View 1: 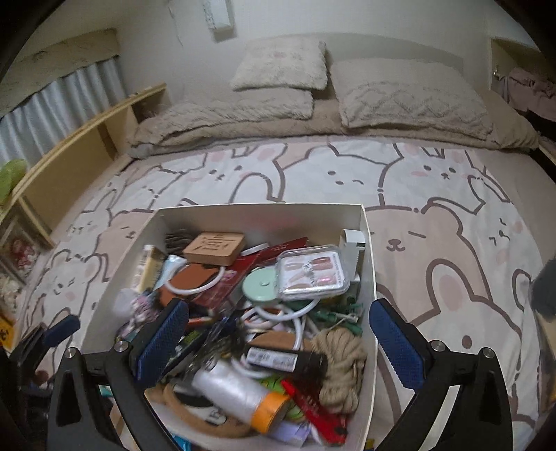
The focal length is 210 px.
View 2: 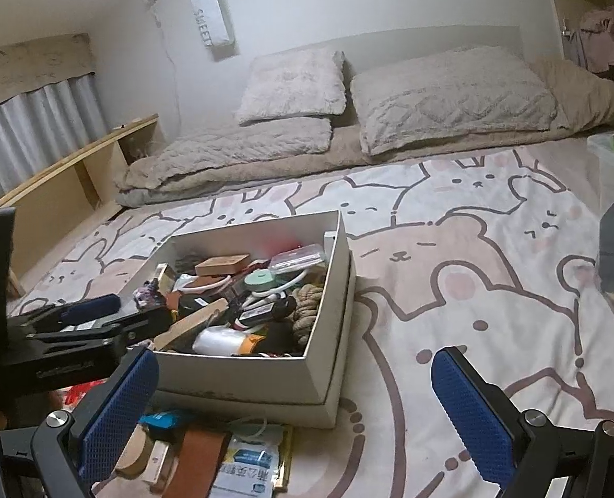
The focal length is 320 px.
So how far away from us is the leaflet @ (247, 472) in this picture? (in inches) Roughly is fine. 10 in
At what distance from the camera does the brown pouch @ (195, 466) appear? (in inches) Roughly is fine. 10 in
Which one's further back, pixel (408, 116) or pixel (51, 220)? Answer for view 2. Pixel (51, 220)
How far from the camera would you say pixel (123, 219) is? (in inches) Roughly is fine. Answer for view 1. 20 in
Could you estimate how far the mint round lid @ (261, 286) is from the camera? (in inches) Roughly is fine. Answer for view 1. 9 in
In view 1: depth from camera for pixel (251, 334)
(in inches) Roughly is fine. 8 in
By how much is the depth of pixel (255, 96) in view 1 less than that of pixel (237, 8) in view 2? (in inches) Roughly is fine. 15 in
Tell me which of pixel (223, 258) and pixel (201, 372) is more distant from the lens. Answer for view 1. Pixel (223, 258)
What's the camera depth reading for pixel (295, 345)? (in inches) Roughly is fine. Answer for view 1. 7 in
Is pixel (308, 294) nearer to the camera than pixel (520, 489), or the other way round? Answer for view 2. Pixel (520, 489)
